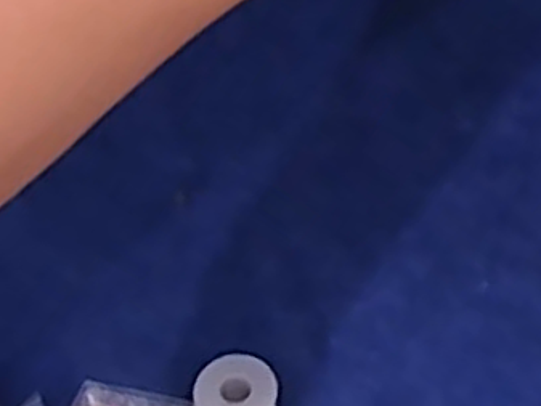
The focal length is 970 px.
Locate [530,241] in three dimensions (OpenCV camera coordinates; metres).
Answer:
(0.140, 0.020, 0.507)

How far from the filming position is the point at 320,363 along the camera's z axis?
2.226ft

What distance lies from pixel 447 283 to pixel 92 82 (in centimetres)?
34.1

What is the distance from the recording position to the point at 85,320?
722 mm

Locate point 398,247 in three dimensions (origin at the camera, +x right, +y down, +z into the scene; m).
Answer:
(0.073, 0.025, 0.542)

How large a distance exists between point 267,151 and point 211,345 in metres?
0.209

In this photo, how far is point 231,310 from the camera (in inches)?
25.71

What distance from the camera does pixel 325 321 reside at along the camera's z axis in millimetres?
633

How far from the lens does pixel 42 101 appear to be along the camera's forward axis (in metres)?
0.247

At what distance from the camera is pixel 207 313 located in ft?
2.170

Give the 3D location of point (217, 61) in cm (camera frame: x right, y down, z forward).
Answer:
(-2.4, -6.8, 48.2)

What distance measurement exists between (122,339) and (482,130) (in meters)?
0.368

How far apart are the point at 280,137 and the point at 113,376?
0.351 meters

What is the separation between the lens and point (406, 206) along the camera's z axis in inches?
20.14

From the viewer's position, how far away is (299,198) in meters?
0.543

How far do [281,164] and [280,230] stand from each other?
0.064 m

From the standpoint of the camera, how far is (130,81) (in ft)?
0.881
